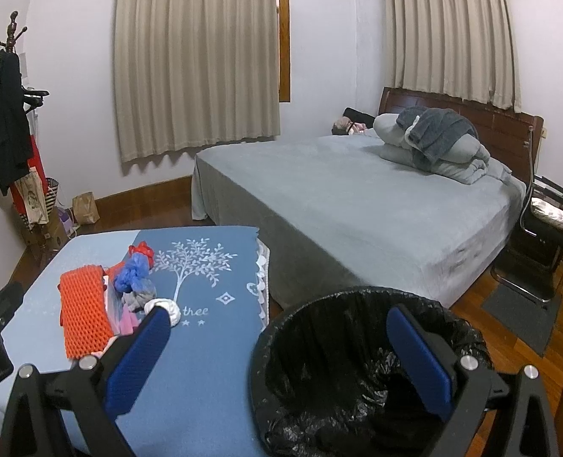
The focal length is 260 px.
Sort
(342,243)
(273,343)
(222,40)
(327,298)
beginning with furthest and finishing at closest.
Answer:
(222,40)
(342,243)
(327,298)
(273,343)

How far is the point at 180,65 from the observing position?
1.77 metres

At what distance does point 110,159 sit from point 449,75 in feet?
10.32

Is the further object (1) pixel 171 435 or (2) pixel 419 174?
(2) pixel 419 174

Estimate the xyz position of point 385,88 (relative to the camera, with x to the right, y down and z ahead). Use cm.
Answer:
(116.2, -157.9, 243.5)

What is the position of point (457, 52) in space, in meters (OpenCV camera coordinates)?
(1.607, -1.633, 1.555)

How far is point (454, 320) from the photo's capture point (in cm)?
33.3

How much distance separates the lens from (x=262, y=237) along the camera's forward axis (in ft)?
3.48

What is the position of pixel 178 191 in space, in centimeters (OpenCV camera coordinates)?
(-95.2, -35.1, 226.4)

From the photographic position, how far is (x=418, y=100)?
2.15 meters

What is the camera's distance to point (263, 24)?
191.5 centimetres

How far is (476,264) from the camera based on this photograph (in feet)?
2.94

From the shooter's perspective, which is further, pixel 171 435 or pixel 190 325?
pixel 190 325

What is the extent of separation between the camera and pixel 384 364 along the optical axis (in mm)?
414

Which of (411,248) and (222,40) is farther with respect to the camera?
(222,40)

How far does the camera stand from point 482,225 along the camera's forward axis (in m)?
0.83

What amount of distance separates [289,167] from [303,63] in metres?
1.83

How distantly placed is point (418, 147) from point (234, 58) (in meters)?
1.75

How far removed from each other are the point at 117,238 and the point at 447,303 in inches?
44.15

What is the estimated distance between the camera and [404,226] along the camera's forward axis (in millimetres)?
749

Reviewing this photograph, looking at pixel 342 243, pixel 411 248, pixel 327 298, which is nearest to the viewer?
pixel 327 298

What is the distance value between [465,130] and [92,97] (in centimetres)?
271.0

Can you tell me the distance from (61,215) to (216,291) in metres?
2.07
